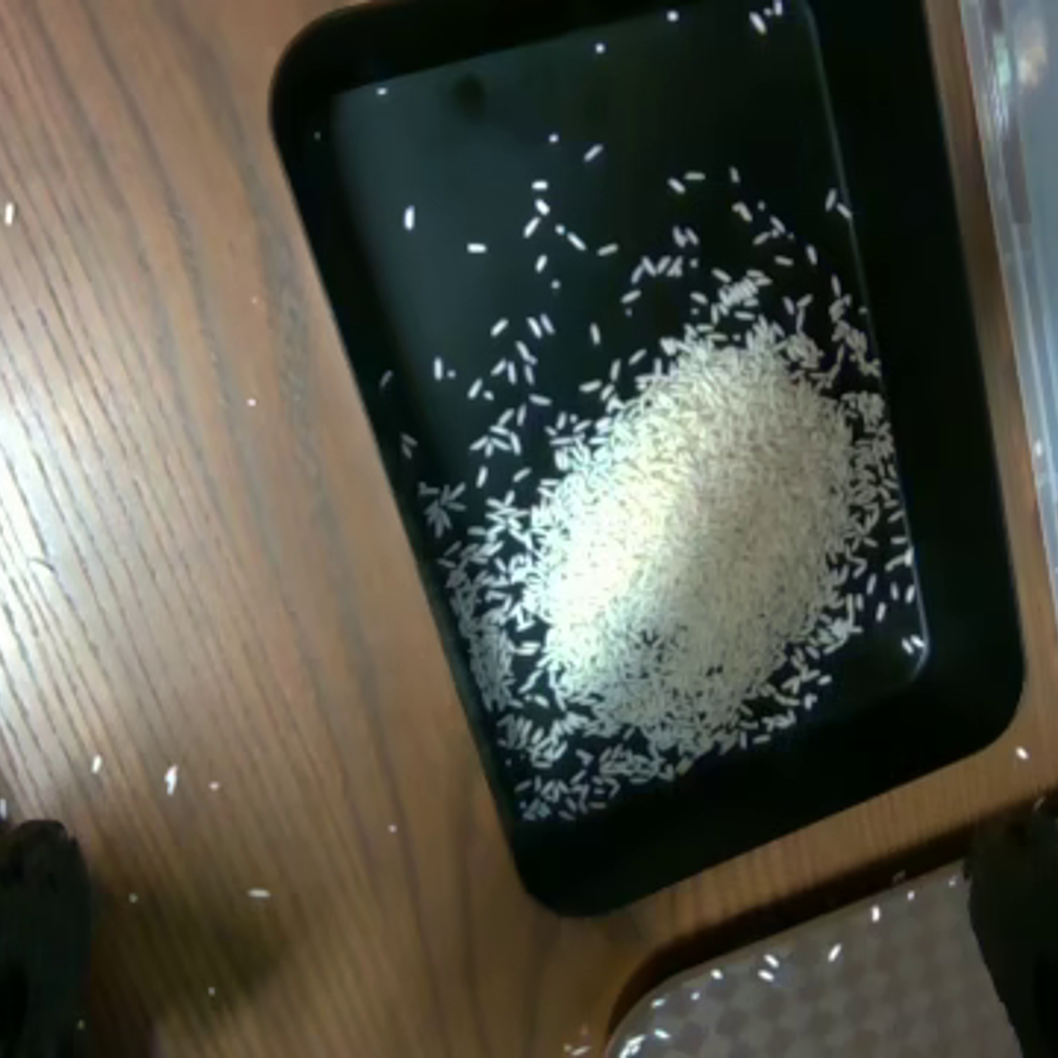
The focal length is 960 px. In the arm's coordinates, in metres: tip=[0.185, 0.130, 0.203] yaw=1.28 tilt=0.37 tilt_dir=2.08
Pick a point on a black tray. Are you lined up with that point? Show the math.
Black tray: at (477, 77)
Spot straight below the gripper: (342, 507)
Error right in the image ≈ 0.042 m
Error up in the image ≈ 0.128 m
Image right, in the arm's axes = (cos(yaw), sin(yaw)) = (cos(1.28), sin(1.28)) = (0.287, 0.958)
Image up, in the arm's axes = (-sin(yaw), cos(yaw)) = (-0.958, 0.287)
Move = error right × image right + error up × image up = 0.042 × (0.287, 0.958) + 0.128 × (-0.958, 0.287) = (-0.111, 0.077) m
New position = tip + move = (0.185, 0.130) + (-0.111, 0.077) = (0.074, 0.207) m
Length of the move = √((-0.111)² + 0.077²) = 0.135 m
Lined up (within 0.02 m)? 0.135 ≥ 0.02, so no
